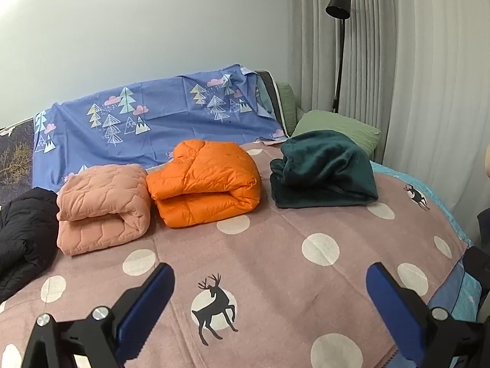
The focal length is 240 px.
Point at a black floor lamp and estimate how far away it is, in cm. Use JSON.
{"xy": [339, 5], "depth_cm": 85.1}
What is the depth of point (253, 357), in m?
0.235
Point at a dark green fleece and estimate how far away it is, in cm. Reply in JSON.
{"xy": [325, 174], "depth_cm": 48.1}
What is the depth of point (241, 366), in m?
0.225
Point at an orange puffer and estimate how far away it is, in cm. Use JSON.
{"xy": [206, 188], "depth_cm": 45.3}
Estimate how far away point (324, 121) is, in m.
1.253
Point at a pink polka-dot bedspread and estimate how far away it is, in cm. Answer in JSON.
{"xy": [269, 260], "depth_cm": 37.7}
